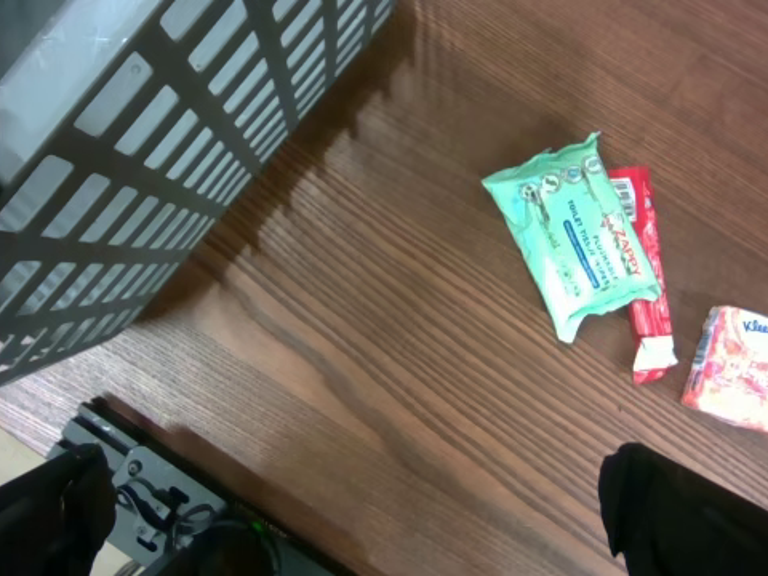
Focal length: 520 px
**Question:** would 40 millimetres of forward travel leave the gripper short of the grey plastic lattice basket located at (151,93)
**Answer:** Yes.

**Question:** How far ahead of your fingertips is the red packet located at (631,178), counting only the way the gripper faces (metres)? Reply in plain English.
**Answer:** In the pointing direction, the distance still to close between the jaws and the red packet located at (631,178) is 0.296 metres.

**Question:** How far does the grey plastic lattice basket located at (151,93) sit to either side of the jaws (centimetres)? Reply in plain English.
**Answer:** To line the gripper up with the grey plastic lattice basket located at (151,93), it needs to move 6.4 centimetres left.

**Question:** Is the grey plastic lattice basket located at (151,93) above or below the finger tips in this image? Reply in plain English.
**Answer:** The grey plastic lattice basket located at (151,93) appears above the finger tips in the image.

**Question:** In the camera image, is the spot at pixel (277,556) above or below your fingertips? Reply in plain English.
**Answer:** The spot at pixel (277,556) appears below the fingertips in the camera image.

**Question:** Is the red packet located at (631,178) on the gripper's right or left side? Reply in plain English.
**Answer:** Compared with the jaws, the red packet located at (631,178) is off to the right.

